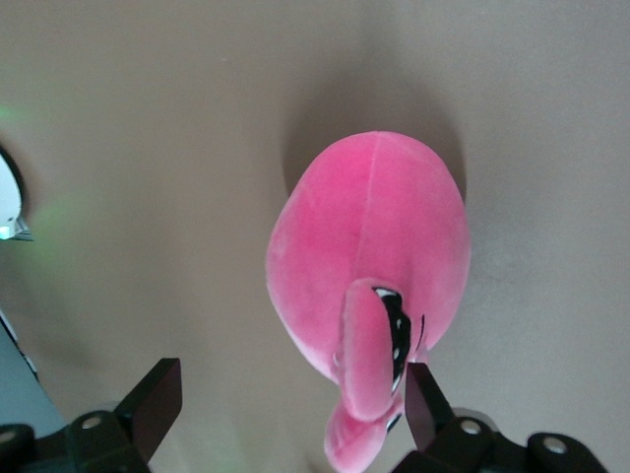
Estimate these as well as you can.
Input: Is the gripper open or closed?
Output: Open
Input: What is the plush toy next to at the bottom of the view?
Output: The plush toy is next to the right black gripper jaw.
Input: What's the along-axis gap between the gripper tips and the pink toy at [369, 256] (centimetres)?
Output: 3.6
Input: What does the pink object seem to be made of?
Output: It seems to be made of soft plush fabric.
